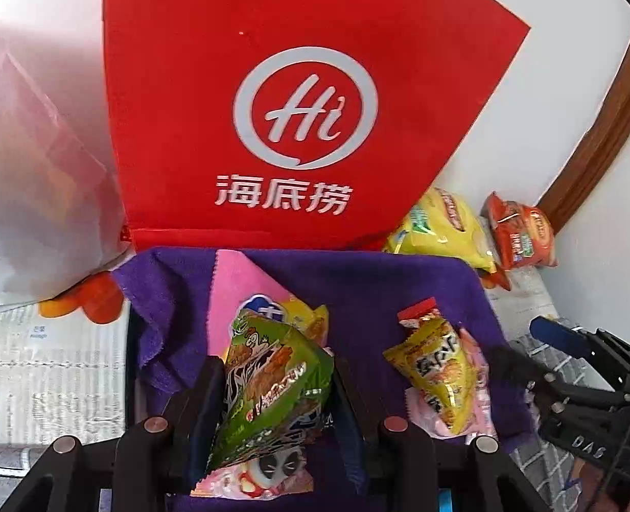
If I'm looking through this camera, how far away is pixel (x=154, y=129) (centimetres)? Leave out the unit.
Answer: 15.0
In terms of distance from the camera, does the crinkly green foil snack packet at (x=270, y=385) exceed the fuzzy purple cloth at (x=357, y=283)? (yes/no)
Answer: no
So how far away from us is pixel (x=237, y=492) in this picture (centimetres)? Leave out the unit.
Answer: 12.6
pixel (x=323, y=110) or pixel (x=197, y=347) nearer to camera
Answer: pixel (x=323, y=110)
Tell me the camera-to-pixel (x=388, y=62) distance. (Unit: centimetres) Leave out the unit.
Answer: 14.9
